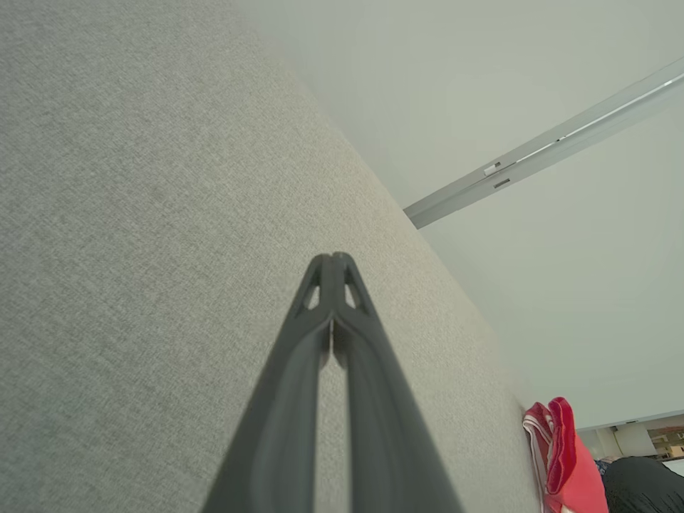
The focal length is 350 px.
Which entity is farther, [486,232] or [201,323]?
[486,232]

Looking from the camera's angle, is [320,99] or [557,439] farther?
[320,99]

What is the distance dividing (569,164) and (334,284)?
0.841 m

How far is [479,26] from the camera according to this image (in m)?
0.615

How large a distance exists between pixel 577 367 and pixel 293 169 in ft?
3.914

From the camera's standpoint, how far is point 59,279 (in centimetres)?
14.5

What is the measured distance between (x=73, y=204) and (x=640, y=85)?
0.873m

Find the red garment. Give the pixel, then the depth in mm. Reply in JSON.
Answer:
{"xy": [563, 456], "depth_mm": 482}

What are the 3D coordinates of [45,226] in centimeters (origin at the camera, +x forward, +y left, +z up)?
(14.7, 13.5, 1.3)

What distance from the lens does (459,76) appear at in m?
0.669

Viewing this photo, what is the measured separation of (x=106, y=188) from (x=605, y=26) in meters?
0.796

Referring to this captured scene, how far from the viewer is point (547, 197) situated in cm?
79.7

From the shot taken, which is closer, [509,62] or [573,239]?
[509,62]

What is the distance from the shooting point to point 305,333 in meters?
0.071

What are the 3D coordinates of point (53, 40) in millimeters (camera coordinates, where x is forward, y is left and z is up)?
(180, 167, 125)

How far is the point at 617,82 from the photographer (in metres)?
0.636

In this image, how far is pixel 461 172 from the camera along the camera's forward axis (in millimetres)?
791

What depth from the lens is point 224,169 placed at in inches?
9.56
